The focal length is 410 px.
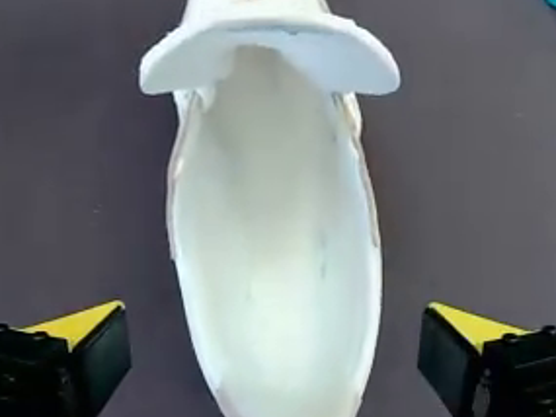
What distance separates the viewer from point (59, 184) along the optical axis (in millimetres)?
256

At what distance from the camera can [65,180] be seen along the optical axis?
0.26m

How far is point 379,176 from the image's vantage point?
0.859 ft

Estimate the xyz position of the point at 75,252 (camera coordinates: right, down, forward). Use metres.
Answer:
(-0.135, 0.032, 0.251)

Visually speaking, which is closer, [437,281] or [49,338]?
[49,338]

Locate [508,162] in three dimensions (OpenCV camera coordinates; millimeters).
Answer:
(168, -29, 265)

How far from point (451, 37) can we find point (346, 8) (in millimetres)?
86

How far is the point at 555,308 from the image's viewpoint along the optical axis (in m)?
0.25

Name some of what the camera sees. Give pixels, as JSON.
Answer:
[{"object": "shoe", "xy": [268, 209]}]

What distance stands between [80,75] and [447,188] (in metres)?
0.27

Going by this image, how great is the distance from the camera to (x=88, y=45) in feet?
0.88

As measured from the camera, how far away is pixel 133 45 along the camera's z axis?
0.884ft

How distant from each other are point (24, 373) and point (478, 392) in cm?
9.6

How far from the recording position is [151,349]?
24.5 centimetres

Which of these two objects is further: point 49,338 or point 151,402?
point 151,402

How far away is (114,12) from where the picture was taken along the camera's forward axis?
0.27 meters

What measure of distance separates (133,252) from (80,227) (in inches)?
1.64

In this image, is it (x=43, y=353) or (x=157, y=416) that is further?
(x=157, y=416)
